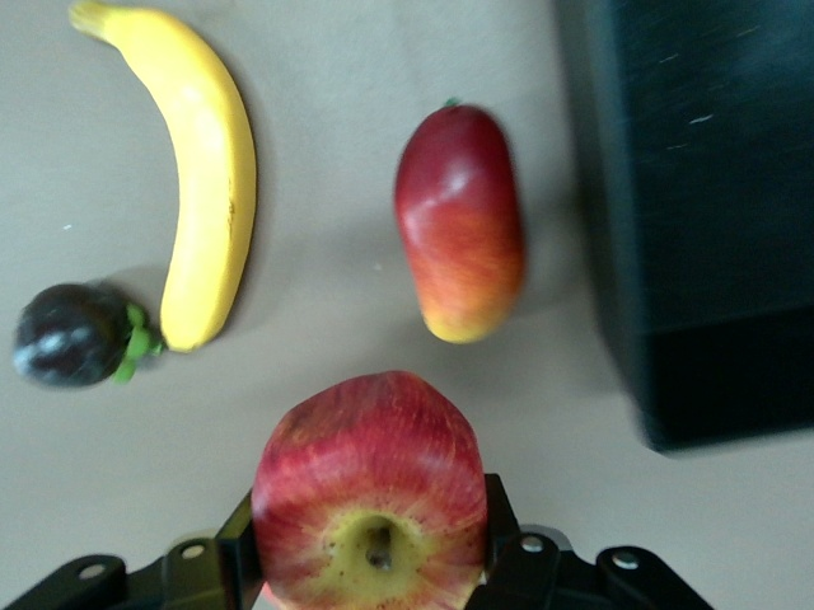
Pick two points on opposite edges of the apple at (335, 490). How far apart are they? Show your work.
Physical size ~ 6.2 cm
Opposite edges: (252, 490), (485, 490)
Size in pixels = 485 - 252 = 233 px
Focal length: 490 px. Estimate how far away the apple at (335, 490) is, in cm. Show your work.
Distance from the camera = focal length * physical size / size in pixels = 490 * 6.2 / 233 = 13.0 cm
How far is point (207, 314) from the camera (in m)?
0.28
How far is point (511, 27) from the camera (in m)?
0.24
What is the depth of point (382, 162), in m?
0.27
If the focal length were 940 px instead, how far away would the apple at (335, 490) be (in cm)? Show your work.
Distance from the camera = focal length * physical size / size in pixels = 940 * 6.2 / 233 = 25.0 cm
